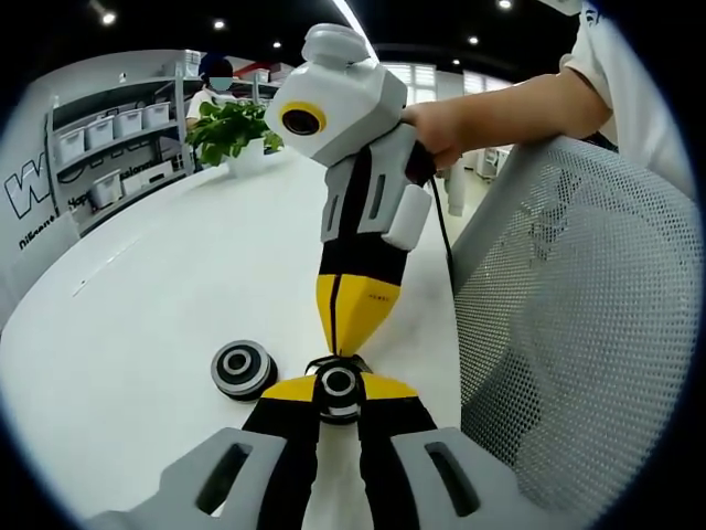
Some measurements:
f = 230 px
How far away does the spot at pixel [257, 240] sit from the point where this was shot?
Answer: 0.308 m.
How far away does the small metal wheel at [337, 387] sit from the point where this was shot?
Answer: 0.123 m.
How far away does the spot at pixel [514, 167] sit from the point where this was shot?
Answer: 0.186 m.
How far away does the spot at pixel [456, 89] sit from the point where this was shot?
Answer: 3.921 m.
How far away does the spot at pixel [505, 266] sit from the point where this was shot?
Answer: 0.174 m.
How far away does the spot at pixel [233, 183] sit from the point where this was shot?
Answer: 0.635 m.
